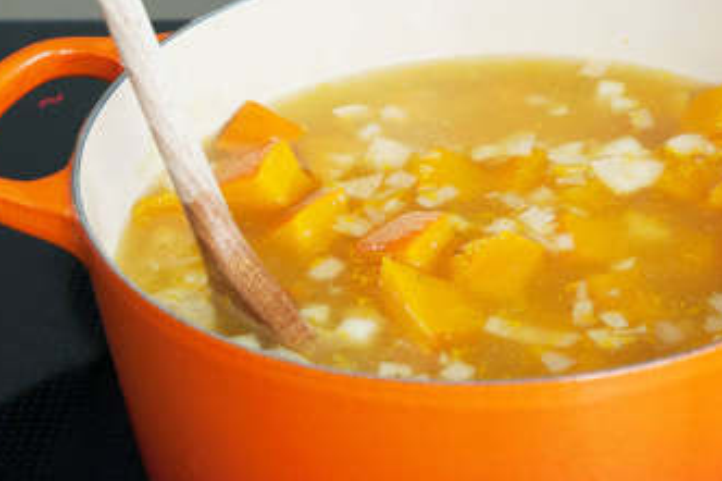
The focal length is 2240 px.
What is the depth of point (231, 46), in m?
0.77
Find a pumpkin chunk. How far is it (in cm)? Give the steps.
Pixel: (427, 303)
Edges: (379, 273), (477, 331)
Apparent size = sqrt((477 - 379)^2 + (331 - 273)^2) = 114 px
Physical size: about 3.4 cm
Distance = focal length * physical size / apparent size = 2240 * 3.4 / 114 = 66.8 cm
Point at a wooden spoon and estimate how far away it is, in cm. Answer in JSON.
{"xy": [164, 107], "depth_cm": 64.4}
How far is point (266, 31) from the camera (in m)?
0.78
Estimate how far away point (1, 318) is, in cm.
74.9
